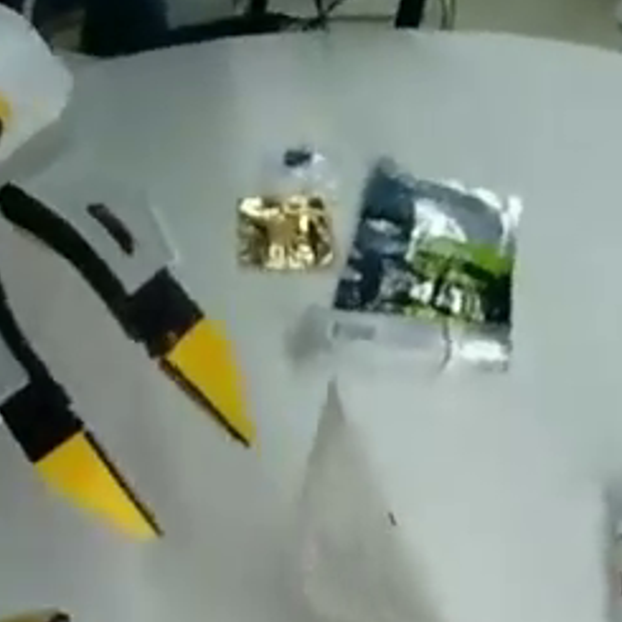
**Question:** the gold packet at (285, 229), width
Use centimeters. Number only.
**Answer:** 6.3

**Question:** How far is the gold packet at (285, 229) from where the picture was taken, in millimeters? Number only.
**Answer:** 357

